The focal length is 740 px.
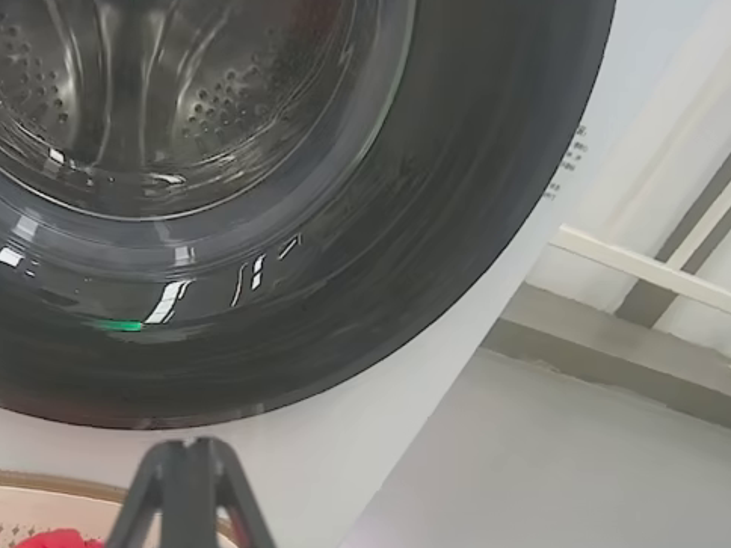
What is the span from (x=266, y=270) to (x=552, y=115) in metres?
0.171

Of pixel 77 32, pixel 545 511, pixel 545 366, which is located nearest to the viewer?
pixel 77 32

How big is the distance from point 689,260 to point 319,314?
1.447 metres

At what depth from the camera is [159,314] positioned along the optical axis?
43.3 centimetres

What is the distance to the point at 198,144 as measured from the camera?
443mm

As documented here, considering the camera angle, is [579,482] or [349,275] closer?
[349,275]

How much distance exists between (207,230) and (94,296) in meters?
0.082

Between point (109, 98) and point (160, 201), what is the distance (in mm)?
68

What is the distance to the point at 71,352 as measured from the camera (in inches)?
16.38

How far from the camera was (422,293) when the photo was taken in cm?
44.4

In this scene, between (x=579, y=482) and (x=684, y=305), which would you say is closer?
(x=579, y=482)

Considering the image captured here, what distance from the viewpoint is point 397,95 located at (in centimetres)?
41.3

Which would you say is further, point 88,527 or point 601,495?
point 601,495

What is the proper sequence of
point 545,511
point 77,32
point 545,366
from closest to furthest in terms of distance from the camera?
point 77,32 < point 545,511 < point 545,366

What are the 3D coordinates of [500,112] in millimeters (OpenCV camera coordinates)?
(66, -81, 411)

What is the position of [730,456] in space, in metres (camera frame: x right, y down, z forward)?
(0.662, 0.344, 1.519)

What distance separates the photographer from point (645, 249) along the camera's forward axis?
1.689 m

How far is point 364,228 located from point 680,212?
54.09 inches

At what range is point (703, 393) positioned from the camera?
163.1cm

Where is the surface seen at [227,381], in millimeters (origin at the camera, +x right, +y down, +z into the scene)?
(-82, 65, 442)

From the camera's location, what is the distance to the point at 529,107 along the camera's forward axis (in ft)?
1.340

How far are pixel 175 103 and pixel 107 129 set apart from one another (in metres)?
0.045

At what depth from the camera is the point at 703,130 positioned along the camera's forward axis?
156.4cm
